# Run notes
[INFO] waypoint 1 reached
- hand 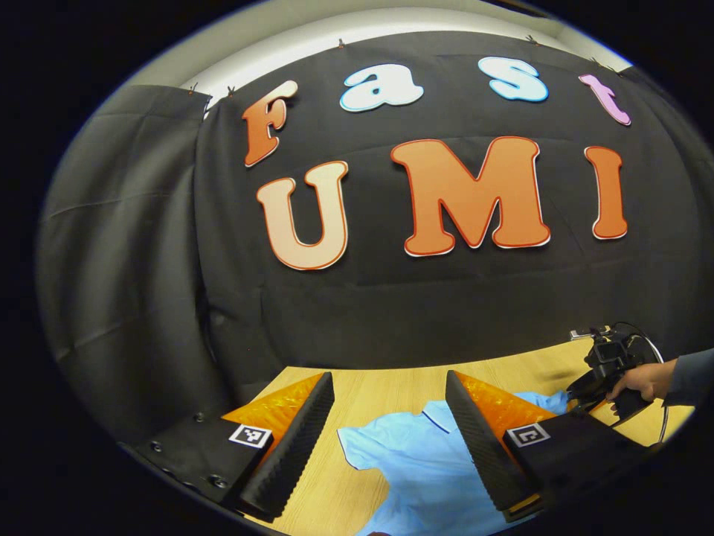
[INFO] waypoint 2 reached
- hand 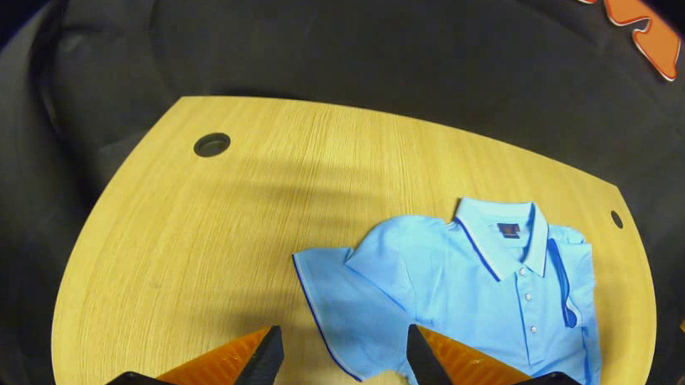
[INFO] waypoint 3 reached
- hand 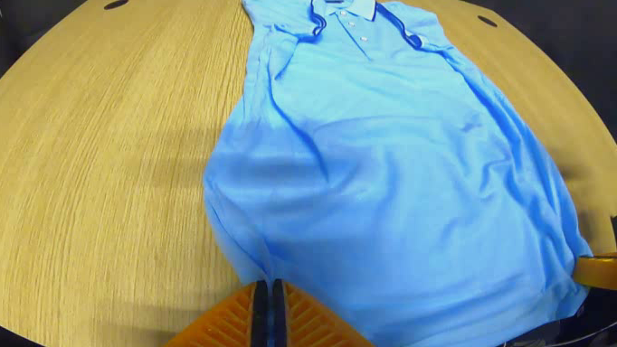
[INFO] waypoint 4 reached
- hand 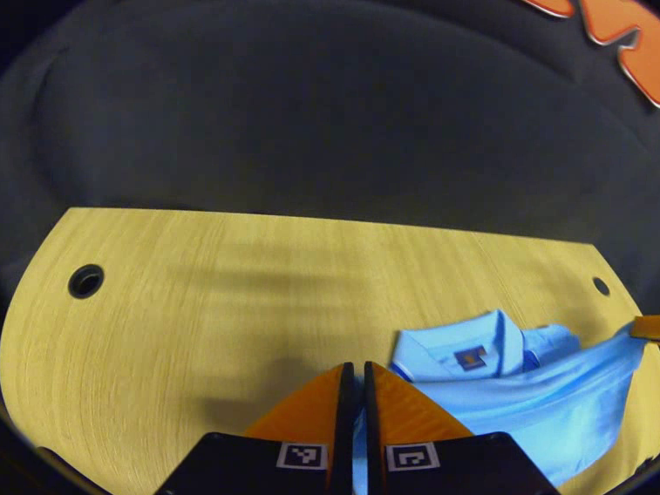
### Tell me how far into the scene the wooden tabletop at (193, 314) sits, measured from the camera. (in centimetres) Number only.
24.9

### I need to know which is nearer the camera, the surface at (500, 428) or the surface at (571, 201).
surface at (500, 428)

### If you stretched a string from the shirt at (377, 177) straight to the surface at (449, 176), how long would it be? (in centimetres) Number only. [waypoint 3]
6.7

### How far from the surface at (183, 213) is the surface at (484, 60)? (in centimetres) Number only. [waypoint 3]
49.7

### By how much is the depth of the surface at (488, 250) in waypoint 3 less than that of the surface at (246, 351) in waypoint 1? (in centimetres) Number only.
53.9

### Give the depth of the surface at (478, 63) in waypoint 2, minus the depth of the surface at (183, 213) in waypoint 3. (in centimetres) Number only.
11.6

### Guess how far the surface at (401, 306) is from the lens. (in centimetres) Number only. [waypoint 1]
61.5

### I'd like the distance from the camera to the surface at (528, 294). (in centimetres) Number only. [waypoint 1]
50.9

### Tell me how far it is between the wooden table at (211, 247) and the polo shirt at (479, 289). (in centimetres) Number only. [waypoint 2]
29.8

